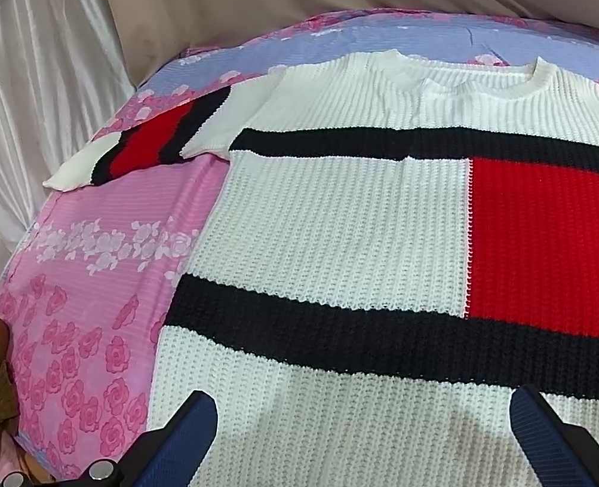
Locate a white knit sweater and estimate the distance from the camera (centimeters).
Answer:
(350, 230), 28.8 centimeters

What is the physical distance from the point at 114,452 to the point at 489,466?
0.275 metres

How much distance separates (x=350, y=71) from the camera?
432 mm

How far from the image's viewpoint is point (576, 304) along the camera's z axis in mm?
199

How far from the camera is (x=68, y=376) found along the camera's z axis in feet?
0.961

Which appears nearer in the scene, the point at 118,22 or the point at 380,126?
the point at 380,126

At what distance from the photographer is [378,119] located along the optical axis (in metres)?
0.365

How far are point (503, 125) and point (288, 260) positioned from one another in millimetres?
254

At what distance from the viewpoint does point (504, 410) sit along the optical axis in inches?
6.99

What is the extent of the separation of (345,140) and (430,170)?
3.67 inches

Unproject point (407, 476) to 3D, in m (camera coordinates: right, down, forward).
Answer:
(0.058, 0.132, 0.171)

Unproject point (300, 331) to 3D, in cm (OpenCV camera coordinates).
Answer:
(0.0, 6.0, 24.8)

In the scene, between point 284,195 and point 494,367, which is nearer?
point 494,367

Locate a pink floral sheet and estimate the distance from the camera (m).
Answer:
(81,266), 0.381 m

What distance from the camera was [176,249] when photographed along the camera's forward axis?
0.333 meters

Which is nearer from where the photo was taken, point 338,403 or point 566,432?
point 566,432

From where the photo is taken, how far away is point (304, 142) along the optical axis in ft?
1.203

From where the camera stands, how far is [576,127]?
0.293 metres

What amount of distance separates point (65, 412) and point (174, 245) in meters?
0.196
